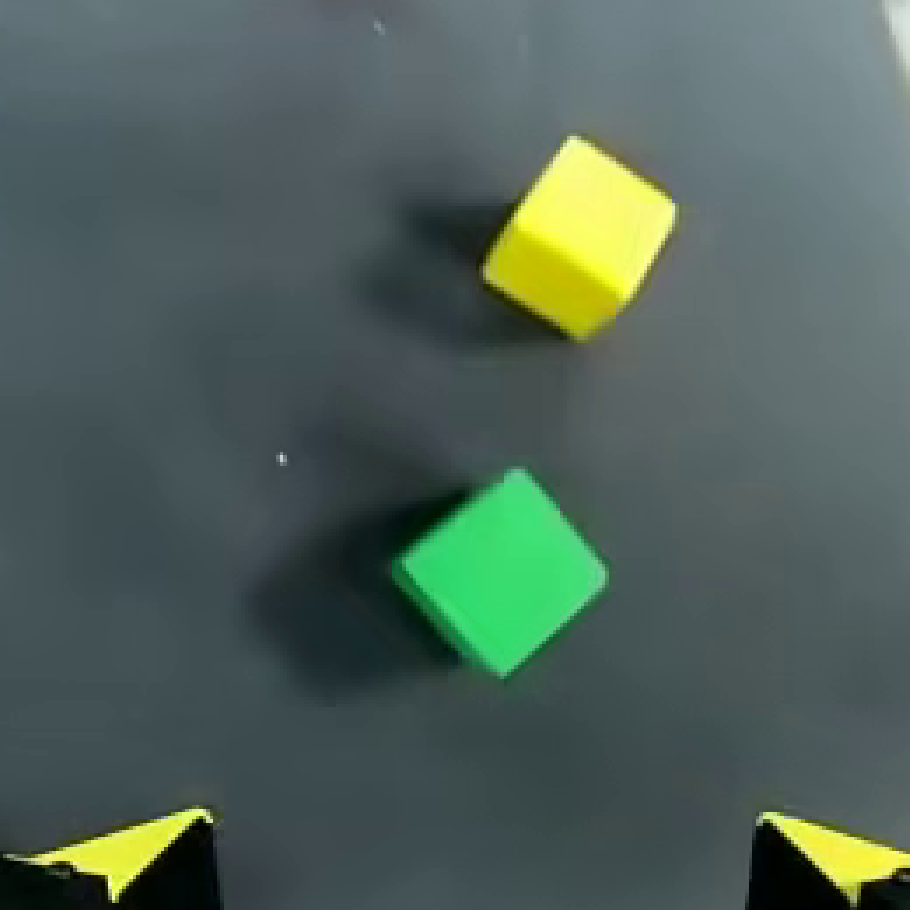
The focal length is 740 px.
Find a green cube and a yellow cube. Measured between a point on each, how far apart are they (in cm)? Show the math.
Green cube: pixel (505, 572), depth ≈ 13.9 cm
Yellow cube: pixel (575, 250), depth ≈ 14.6 cm
Offset in the image plane ≈ 6.9 cm
Depth offset = 14.6 - 13.9 = 0.7 cm
Distance = √(offset in the image plane² + depth offset²) = √(6.9² + 0.7²) = 6.9 cm
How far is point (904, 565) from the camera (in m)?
0.20
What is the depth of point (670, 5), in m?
0.20
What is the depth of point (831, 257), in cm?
20.1
